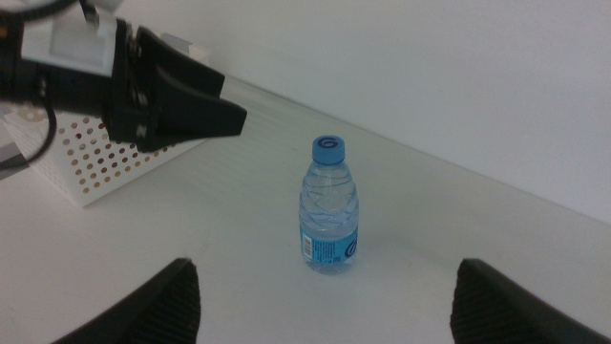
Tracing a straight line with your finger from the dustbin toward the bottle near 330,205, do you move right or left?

Right

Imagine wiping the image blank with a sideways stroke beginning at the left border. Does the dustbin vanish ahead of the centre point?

Yes

